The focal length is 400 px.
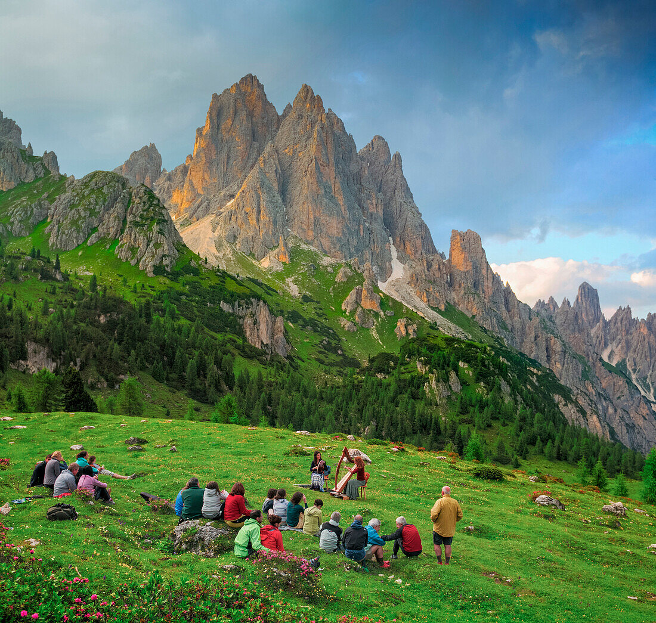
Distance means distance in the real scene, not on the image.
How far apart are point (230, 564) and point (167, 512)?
9.40 m

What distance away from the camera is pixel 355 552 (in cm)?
2044

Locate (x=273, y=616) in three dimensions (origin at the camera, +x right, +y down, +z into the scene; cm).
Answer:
(-188, 1053, 1389)

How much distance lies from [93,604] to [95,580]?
69.8 inches

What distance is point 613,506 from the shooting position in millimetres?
40031

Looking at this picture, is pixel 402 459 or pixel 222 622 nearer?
pixel 222 622

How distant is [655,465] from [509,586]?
219ft

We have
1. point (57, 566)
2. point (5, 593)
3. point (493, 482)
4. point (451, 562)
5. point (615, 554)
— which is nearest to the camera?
point (5, 593)

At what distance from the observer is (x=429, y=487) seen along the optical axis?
37469 millimetres

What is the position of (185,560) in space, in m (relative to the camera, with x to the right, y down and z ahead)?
(-6.51, 11.41, 18.41)

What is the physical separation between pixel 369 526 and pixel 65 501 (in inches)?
662

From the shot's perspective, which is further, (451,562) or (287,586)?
(451,562)

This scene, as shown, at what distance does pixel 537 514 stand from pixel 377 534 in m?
21.0

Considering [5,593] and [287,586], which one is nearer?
[5,593]

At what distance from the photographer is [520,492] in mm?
43031

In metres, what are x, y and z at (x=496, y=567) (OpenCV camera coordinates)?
(9.27, 14.11, 22.12)

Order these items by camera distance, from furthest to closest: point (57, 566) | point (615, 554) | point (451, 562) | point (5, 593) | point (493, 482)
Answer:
point (493, 482) → point (615, 554) → point (451, 562) → point (57, 566) → point (5, 593)

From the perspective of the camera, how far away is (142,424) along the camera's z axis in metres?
54.6

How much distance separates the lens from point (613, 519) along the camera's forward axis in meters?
34.4

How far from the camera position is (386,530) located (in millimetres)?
25453

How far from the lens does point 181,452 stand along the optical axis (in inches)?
1678

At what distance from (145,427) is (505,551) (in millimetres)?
45218

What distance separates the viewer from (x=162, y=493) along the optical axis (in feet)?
95.4
